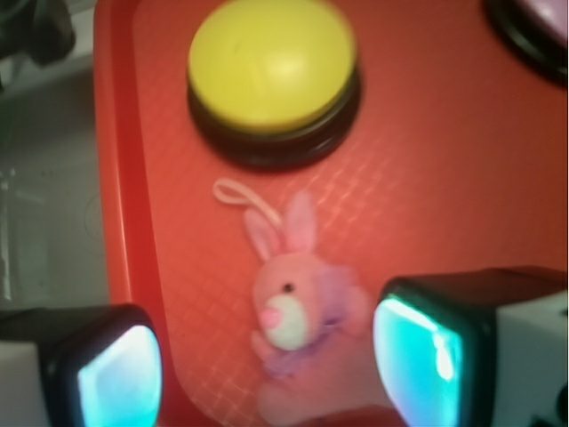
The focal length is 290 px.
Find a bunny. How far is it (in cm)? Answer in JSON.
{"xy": [299, 311], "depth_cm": 10.1}
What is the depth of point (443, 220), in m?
0.14
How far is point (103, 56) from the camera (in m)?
0.15
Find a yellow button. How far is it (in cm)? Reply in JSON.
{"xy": [271, 67], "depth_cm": 11.5}
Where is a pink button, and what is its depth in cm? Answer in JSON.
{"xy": [537, 22], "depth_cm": 13.3}
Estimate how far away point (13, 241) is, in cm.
16.3
